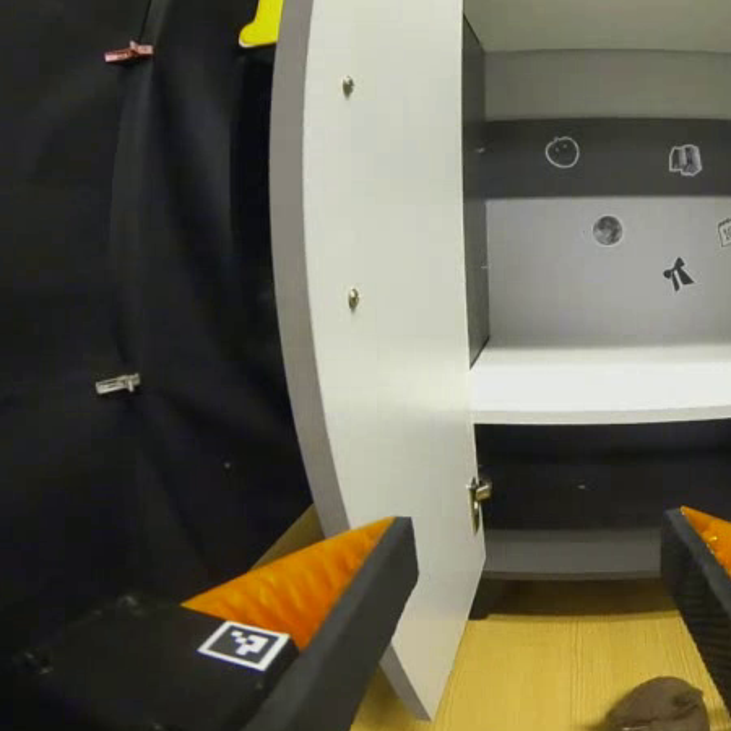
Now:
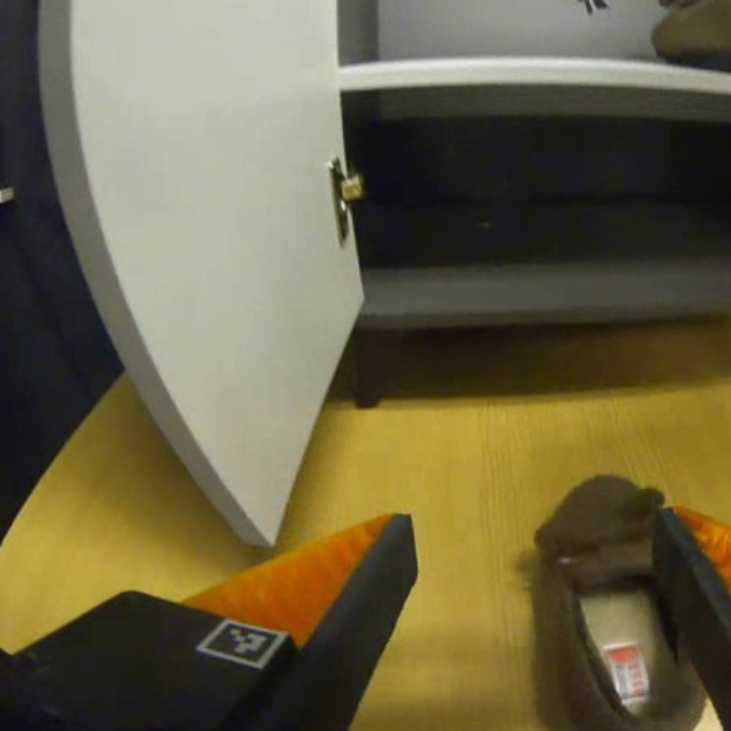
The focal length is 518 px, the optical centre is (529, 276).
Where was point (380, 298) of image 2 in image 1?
[496, 559]
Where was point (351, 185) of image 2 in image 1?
[481, 486]
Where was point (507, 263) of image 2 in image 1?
[600, 525]
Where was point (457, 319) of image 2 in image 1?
[558, 576]
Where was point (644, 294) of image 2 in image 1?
hidden
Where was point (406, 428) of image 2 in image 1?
[507, 643]
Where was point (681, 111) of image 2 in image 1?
out of view
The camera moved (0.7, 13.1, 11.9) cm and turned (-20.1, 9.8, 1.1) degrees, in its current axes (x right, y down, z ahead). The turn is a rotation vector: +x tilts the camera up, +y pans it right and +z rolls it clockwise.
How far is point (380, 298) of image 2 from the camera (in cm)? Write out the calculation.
In image 1: (496, 559)
Lens distortion: too large to triangulate
Depth ≈ 42.3 cm
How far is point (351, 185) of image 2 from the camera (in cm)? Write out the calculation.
In image 1: (481, 486)
Lens distortion: too large to triangulate
Depth ≈ 35.0 cm
